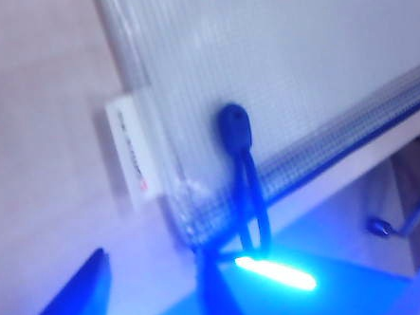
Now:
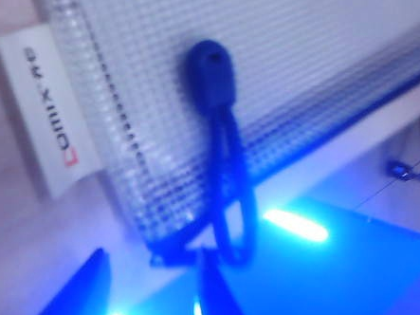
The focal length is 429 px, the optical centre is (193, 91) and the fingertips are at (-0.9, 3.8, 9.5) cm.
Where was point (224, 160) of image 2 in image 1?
[245, 188]
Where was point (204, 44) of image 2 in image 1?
[229, 107]
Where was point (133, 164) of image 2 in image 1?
[182, 191]
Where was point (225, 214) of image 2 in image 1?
[247, 226]
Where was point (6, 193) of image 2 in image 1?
[101, 209]
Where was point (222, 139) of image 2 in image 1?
[243, 173]
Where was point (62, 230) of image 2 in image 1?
[135, 237]
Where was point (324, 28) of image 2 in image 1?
[313, 92]
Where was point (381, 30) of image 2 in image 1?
[354, 92]
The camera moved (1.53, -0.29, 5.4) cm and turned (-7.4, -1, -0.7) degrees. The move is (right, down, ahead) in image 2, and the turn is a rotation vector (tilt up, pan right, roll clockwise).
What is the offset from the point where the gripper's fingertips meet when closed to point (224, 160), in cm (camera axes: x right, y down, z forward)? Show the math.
Match in image 1: (245, 188)
Lens distortion: small
Without the rotation = (245, 188) rotated by (7.4, 1, 0.7) degrees = (251, 132)
Disparity in y = 132 - 160 = -28 px
Pixels from centre = 132 - 91 = 41 px
Depth = (focal length * move down - pixels from centre * move ahead) / disparity = (429 * (-0.29) - 41 * 5.4) / (-28) = (-124.41 - 221.4) / (-28) = -345.81 / (-28) = 12.4 cm
Right of the camera = (x - centre x) * depth / focal length = (224 - 193) * 12.4 / 429 = 0.9 cm
Down from the camera = (y - centre y) * depth / focal length = (160 - 91) * 12.4 / 429 = 2.0 cm
From the fingertips = (right, down, depth) - fingertips = (0.9, 2.0, 12.4) - (-0.9, 3.8, 9.5) = (1.8, -1.8, 2.9) cm
Between the fingers? no
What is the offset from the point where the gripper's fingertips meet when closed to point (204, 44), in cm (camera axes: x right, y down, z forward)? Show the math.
Match in image 1: (229, 107)
Lens distortion: small
Without the rotation = (229, 107) rotated by (7.4, 1, 0.7) degrees = (237, 52)
Disparity in x = 237 - 204 = 33 px
Pixels from centre = 237 - 193 = 44 px
Depth = (focal length * move right - pixels from centre * move ahead) / disparity = (429 * 1.53 - 44 * 5.4) / 33 = (656.37 - 237.6) / 33 = 418.77 / 33 = 12.7 cm
Right of the camera = (x - centre x) * depth / focal length = (204 - 193) * 12.7 / 429 = 0.3 cm
Down from the camera = (y - centre y) * depth / focal length = (44 - 91) * 12.7 / 429 = -1.4 cm
From the fingertips = (right, down, depth) - fingertips = (0.3, -1.4, 12.7) - (-0.9, 3.8, 9.5) = (1.2, -5.2, 3.2) cm
Between the fingers? no
